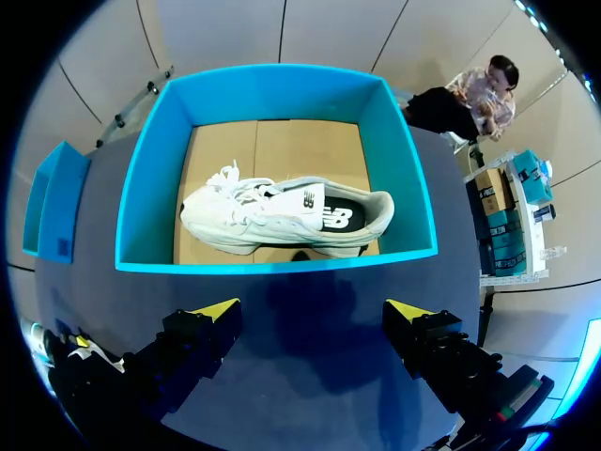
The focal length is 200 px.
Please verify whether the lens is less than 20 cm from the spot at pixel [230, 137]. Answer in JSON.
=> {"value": false}
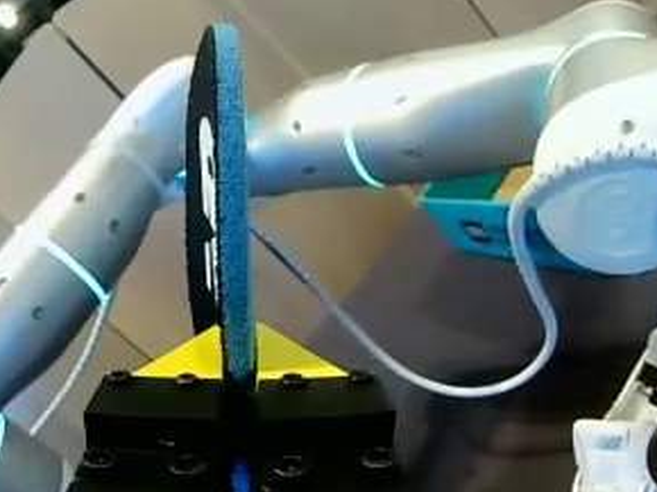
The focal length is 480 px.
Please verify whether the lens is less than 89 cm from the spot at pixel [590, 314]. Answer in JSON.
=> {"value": true}
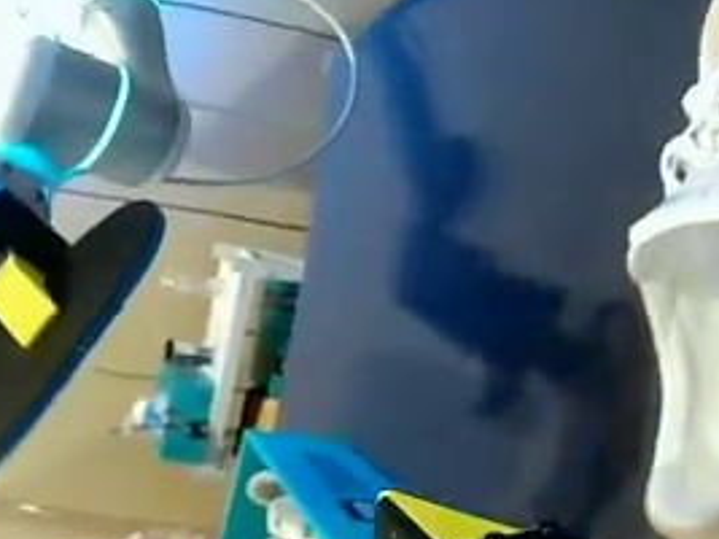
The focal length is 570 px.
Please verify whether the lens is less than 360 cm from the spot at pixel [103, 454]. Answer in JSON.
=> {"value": true}
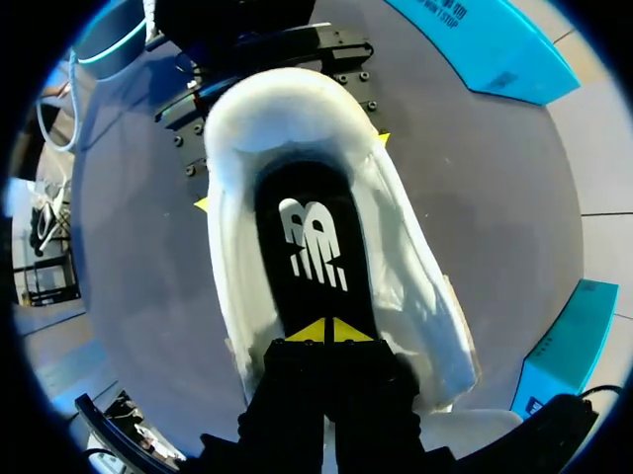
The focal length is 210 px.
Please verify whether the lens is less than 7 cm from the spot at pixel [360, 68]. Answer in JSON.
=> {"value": false}
